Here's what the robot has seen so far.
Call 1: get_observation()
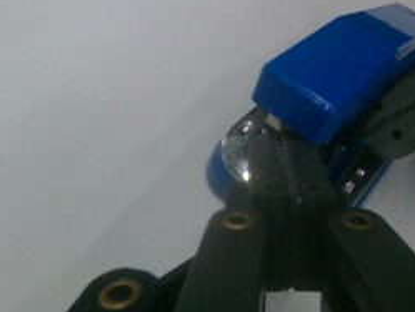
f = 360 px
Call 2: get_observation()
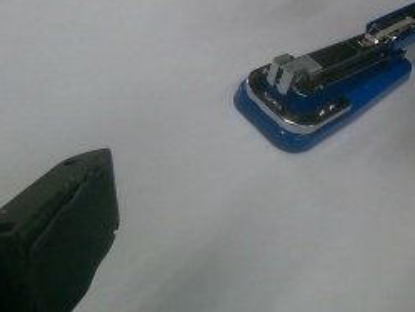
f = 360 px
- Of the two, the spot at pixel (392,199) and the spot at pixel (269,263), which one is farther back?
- The spot at pixel (392,199)
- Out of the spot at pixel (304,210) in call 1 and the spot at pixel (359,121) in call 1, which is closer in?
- The spot at pixel (304,210) in call 1
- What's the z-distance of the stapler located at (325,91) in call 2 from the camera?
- 8.1 inches
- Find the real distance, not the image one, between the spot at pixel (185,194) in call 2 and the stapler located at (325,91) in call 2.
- 4.0 inches
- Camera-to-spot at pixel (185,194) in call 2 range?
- 7.0 inches
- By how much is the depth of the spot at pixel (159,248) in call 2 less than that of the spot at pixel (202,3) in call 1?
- 1.9 inches
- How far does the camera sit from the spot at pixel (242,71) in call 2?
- 9.4 inches
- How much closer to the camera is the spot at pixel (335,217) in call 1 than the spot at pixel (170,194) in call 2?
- 4.3 inches
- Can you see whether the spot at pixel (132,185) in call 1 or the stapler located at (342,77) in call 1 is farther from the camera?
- The spot at pixel (132,185) in call 1
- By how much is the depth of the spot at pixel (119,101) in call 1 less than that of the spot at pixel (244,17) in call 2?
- 4.4 inches
